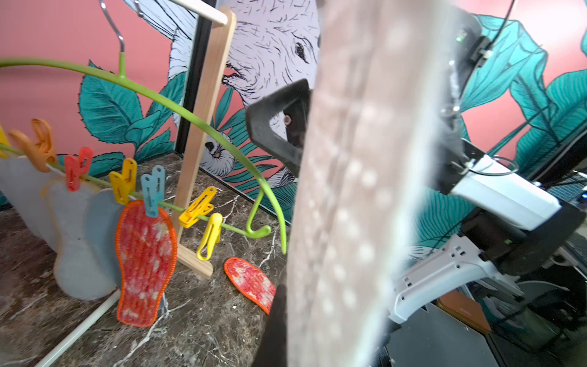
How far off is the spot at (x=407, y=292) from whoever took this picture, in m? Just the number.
0.394
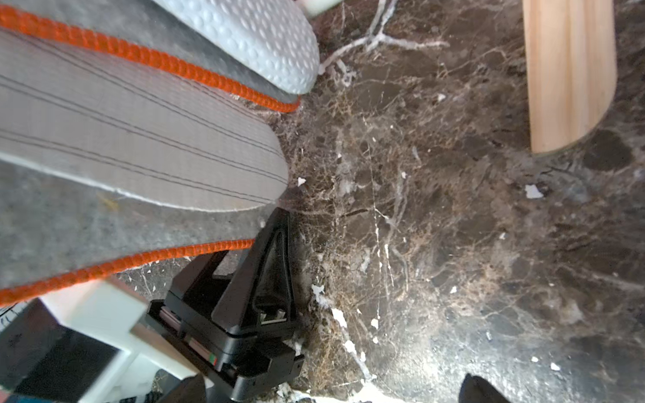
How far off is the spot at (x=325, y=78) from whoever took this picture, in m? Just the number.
0.219
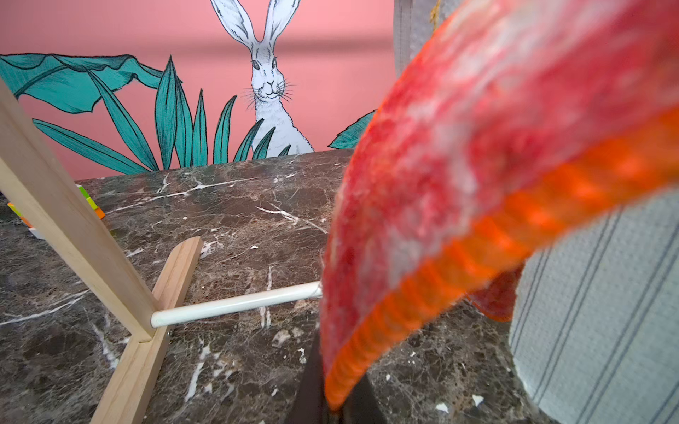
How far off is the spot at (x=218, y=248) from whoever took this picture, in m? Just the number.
0.311
